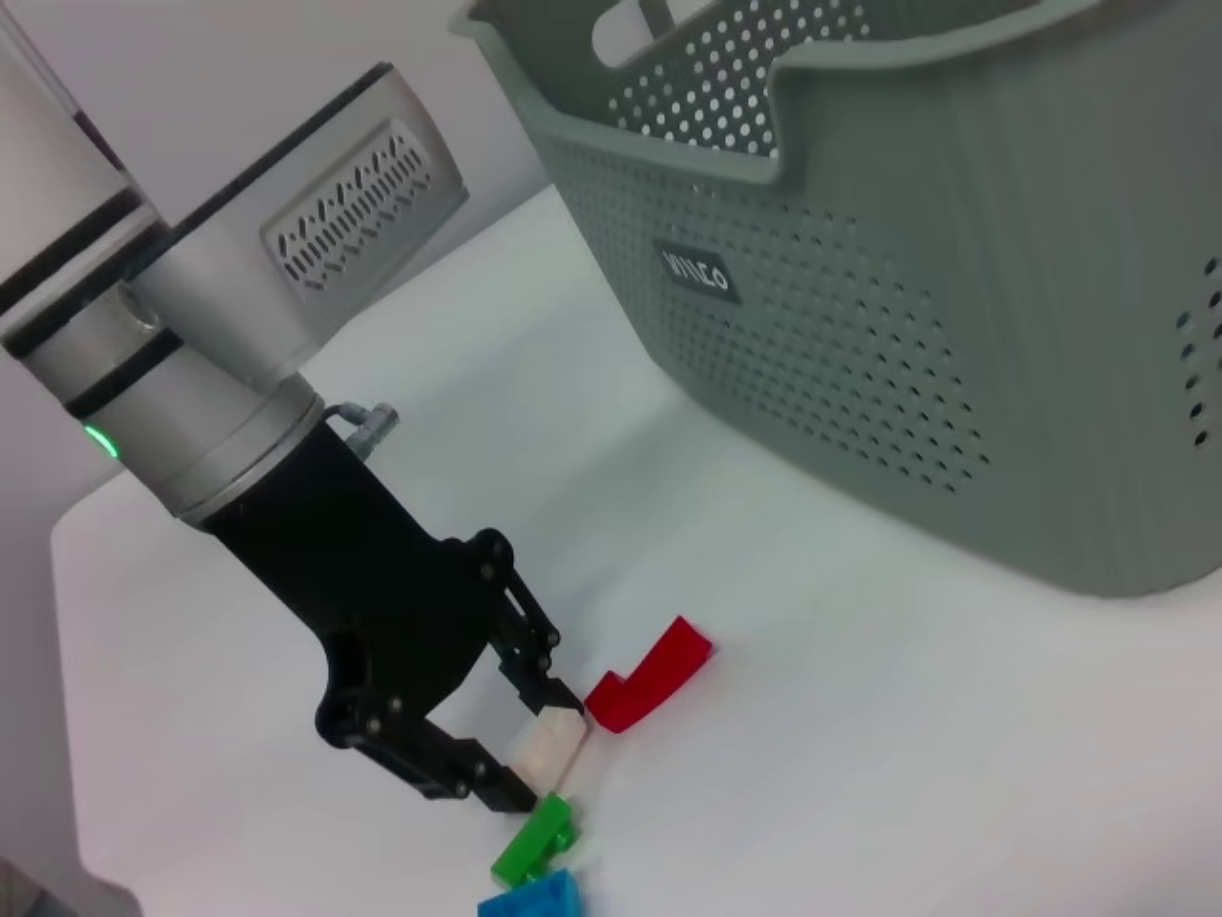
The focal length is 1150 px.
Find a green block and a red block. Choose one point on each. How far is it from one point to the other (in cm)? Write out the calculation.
Green block: at (548, 831), depth ≈ 38.2 cm
Red block: at (621, 702), depth ≈ 41.7 cm
Difference in the image plane ≈ 4.2 cm
Depth difference = 41.7 - 38.2 = 3.5 cm
Distance = √(difference in the image plane² + depth difference²) = √(4.2² + 3.5²) = 5.5 cm
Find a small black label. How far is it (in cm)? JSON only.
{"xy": [694, 268], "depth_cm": 43.7}
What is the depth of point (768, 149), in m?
0.626
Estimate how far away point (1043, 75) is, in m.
0.253
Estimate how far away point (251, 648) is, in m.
0.576
